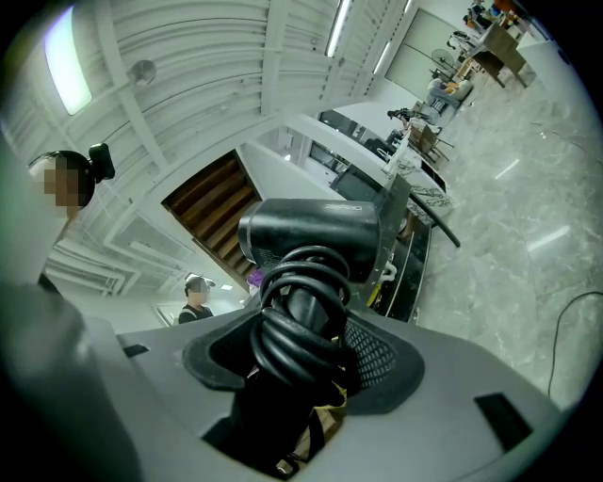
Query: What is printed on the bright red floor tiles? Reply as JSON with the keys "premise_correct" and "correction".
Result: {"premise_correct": false, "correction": "The floor is not red; it is a shiny grey with a marble-like pattern."}
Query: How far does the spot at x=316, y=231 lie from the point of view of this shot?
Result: The range from the camera to the spot at x=316, y=231 is 11 cm.
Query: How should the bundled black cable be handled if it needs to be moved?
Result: Grip the whole bundle gently, without yanking.
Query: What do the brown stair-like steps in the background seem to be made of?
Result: They seem to be made of wood.
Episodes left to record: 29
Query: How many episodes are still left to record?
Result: There are 29 episodes left to record.
